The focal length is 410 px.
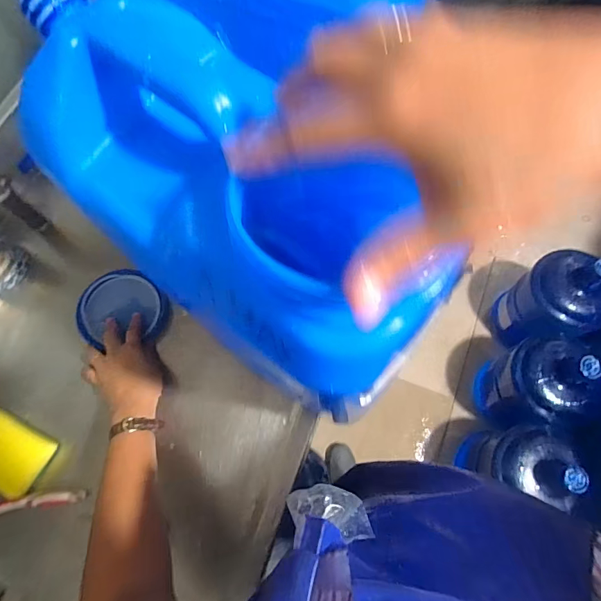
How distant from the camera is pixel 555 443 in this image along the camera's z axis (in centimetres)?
96.2

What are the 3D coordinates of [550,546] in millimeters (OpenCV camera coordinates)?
(151, 149, 236)

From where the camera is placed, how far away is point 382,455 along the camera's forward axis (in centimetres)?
127.2

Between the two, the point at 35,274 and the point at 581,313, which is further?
the point at 581,313

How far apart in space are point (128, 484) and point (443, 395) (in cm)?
114.6

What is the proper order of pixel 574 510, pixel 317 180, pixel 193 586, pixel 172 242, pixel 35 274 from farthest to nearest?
pixel 574 510
pixel 35 274
pixel 193 586
pixel 172 242
pixel 317 180

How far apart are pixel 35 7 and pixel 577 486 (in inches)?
43.61

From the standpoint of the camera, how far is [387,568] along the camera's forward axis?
262mm

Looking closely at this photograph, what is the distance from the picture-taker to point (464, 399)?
1.369m

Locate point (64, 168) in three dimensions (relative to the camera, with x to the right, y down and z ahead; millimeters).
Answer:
(-165, -93, 297)

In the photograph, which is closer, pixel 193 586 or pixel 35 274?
pixel 193 586

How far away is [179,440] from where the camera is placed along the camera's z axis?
1.874 ft

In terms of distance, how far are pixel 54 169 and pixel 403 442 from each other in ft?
4.077

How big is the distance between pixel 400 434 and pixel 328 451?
9.32 inches

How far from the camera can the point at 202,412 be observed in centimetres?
58.6

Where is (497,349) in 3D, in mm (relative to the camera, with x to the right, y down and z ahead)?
(685, 169, 1372)

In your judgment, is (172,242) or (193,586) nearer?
(172,242)

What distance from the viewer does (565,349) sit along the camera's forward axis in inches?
41.61

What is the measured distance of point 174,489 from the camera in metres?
0.549

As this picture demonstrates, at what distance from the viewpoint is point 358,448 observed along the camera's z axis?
129.2 centimetres

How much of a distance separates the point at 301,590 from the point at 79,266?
669 millimetres

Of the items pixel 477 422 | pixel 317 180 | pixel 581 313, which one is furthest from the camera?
pixel 477 422

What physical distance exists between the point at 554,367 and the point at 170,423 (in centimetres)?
93.3
